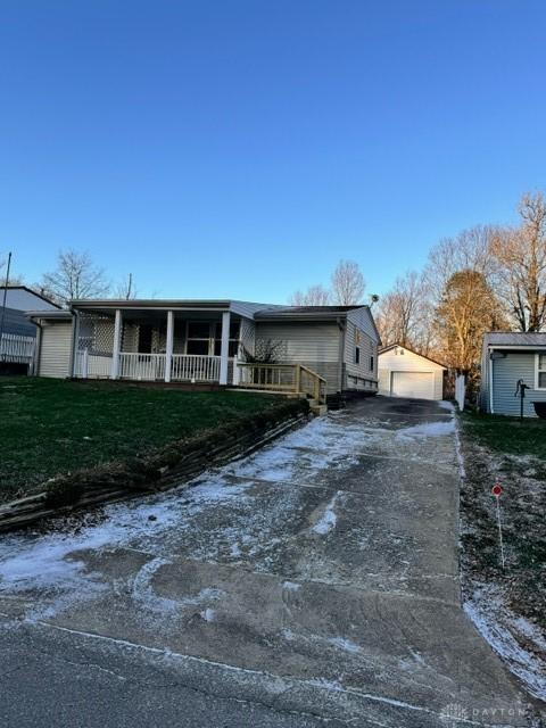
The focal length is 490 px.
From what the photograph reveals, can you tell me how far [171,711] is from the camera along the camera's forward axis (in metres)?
2.31

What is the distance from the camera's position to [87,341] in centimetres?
1906

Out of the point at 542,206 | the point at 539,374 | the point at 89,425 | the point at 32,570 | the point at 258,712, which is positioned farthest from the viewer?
the point at 542,206

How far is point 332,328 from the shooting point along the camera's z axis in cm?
1706

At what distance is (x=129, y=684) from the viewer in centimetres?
250

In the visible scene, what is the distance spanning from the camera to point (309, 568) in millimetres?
4133

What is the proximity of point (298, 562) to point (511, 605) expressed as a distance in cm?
166

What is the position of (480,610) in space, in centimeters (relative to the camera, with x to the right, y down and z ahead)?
(152, 180, 358)

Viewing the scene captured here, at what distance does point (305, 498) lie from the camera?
5965mm

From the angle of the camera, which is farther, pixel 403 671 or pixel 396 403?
pixel 396 403

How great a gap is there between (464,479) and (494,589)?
3.34 meters

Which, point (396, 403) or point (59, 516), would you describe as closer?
point (59, 516)

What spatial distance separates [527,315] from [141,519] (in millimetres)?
33148

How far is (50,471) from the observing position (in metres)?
5.44

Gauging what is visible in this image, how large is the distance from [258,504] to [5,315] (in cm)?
2038

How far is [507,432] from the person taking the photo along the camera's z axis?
11.2m

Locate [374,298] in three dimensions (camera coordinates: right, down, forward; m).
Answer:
(4.51, -2.90, 21.66)

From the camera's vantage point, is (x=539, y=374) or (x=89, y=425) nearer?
(x=89, y=425)

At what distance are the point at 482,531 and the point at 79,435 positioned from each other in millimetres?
5472

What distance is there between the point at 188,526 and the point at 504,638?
2984 millimetres

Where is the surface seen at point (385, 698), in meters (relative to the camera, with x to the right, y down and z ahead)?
(0.57, 1.71, 2.49)

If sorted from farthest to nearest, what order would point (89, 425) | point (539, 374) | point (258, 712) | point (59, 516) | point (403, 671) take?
point (539, 374), point (89, 425), point (59, 516), point (403, 671), point (258, 712)

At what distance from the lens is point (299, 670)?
2727 mm
